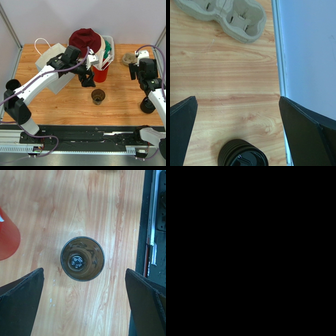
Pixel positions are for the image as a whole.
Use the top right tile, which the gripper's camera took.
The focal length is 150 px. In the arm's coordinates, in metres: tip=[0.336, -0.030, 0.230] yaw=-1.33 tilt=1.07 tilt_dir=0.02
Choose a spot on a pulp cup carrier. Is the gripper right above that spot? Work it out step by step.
Pulp cup carrier: pixel (232, 13)
Going straight down, the gripper lands at: (204, 102)
Offset right in the image ≈ 0.052 m
Offset up in the image ≈ 0.214 m
Image right, in the arm's axes = (cos(yaw), sin(yaw)) = (cos(-1.33), sin(-1.33)) = (0.238, -0.971)
Image up, in the arm's axes = (-sin(yaw), cos(yaw)) = (0.971, 0.238)
Move = offset right × image right + offset up × image up = 0.052 × (0.238, -0.971) + 0.214 × (0.971, 0.238) = (0.220, 0.000) m
Goal = tip + move = (0.336, -0.030) + (0.220, 0.000) = (0.556, -0.030) m
Distance to move = √(0.220² + 0.000²) = 0.220 m
Lined up (within 0.02 m)? 0.220 ≥ 0.02, so no
